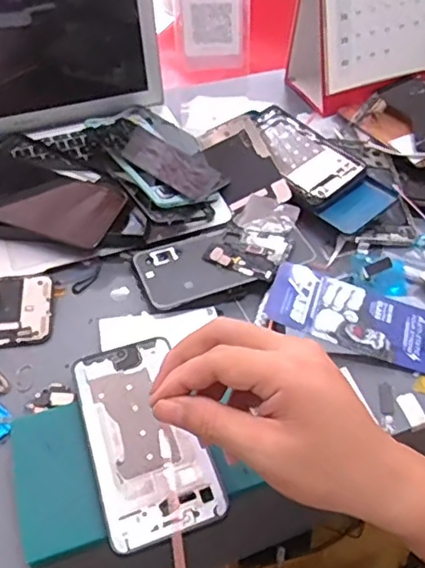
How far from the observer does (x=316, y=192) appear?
588 mm

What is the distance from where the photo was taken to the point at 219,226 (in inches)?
23.35

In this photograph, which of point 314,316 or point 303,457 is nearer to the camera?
point 303,457

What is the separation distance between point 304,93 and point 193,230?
0.972ft

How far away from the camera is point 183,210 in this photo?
598 millimetres

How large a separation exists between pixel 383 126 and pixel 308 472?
0.509 m

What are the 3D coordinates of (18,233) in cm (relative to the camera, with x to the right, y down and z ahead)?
(-18.2, -4.7, 58.2)

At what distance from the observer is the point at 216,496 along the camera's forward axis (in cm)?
38.7

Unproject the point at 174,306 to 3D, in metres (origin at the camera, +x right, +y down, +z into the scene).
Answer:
(-0.032, 0.020, 0.523)

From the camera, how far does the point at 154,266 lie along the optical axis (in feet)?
1.798

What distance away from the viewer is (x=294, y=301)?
503mm

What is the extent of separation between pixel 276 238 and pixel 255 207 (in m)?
0.053

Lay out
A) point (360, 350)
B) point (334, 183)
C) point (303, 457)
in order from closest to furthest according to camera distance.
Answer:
point (303, 457)
point (360, 350)
point (334, 183)

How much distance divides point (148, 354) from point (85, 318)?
0.278 ft

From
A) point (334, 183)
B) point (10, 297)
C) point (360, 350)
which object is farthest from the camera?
point (334, 183)

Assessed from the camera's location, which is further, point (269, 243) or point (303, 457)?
point (269, 243)

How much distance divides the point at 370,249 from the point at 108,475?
1.058 ft

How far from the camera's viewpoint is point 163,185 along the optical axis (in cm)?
59.3

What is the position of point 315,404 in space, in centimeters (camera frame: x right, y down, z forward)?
(5.5, 6.4, 30.8)

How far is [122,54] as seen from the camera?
0.804 meters

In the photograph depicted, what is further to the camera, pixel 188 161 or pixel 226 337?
pixel 188 161

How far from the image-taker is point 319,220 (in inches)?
22.90

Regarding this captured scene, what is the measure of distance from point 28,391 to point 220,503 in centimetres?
18.5
